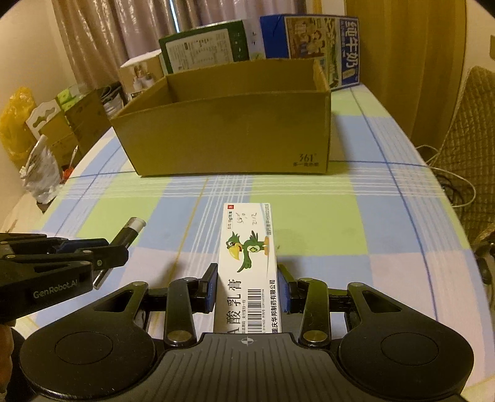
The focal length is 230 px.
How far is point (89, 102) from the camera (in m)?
1.052
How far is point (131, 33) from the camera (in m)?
1.091
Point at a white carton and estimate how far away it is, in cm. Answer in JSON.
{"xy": [246, 305], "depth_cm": 12.0}
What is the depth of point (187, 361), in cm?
4.7
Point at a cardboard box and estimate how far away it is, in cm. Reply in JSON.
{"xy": [260, 115], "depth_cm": 27.6}
